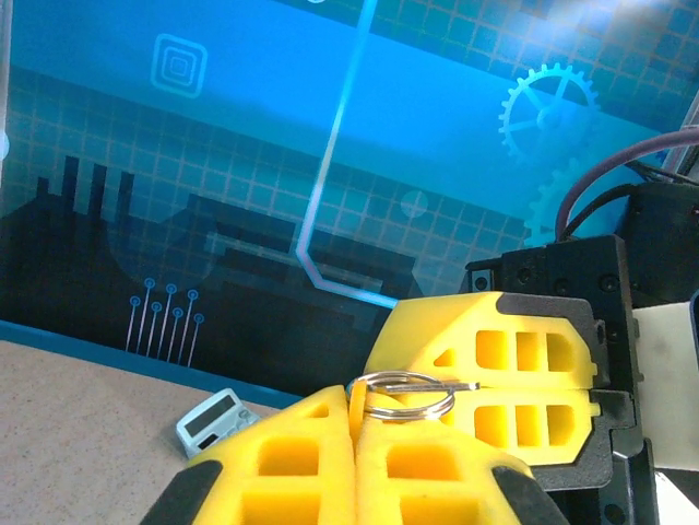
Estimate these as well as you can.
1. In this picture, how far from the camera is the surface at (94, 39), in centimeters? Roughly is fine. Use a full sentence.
The surface at (94, 39) is at a depth of 60 cm.
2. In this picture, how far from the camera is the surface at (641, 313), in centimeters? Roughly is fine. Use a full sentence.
The surface at (641, 313) is at a depth of 14 cm.
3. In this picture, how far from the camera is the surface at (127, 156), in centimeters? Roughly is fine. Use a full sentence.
The surface at (127, 156) is at a depth of 65 cm.
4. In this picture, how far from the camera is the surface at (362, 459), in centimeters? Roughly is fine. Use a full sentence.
The surface at (362, 459) is at a depth of 6 cm.
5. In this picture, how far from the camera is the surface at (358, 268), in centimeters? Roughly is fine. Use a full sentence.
The surface at (358, 268) is at a depth of 70 cm.
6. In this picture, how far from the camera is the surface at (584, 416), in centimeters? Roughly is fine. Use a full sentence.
The surface at (584, 416) is at a depth of 11 cm.
